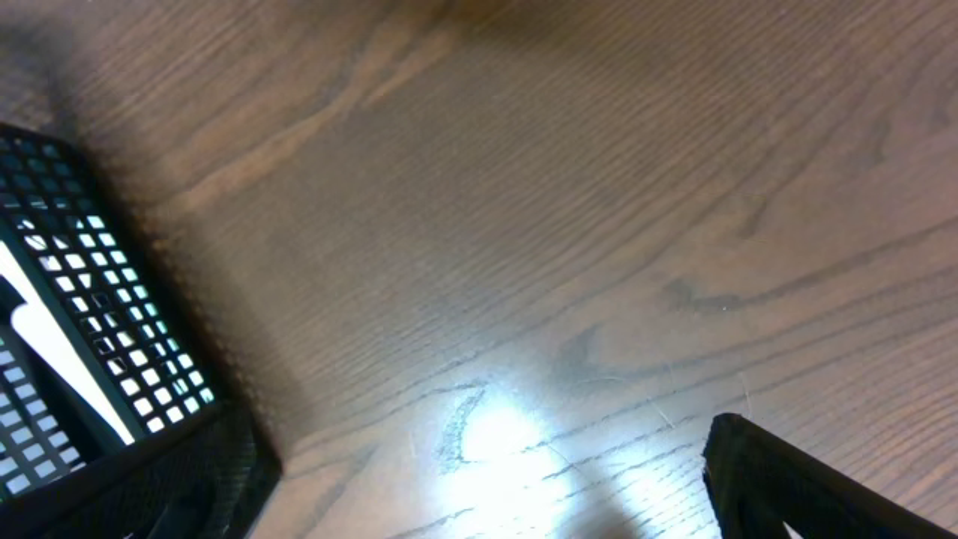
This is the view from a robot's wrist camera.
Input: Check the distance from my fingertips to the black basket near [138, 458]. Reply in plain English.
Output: The Euclidean distance from the gripper fingertips to the black basket near [138, 458] is 5.6 cm.
